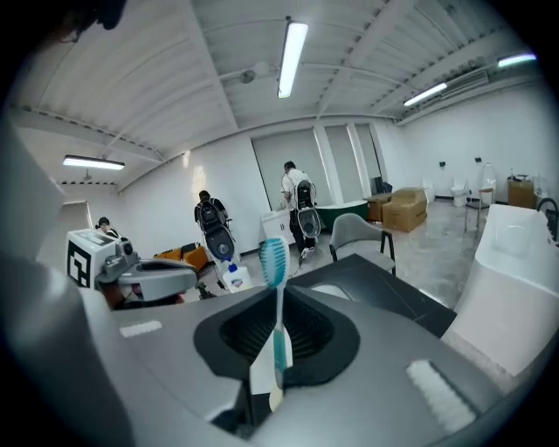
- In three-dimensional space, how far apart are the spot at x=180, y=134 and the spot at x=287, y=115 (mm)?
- approximately 2336mm
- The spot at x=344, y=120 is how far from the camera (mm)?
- approximately 2846mm
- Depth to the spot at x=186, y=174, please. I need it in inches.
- approximately 104.6in
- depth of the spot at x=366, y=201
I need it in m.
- approximately 2.717m
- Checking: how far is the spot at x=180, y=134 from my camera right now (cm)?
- approximately 200.5cm
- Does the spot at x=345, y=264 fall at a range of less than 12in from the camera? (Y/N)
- N
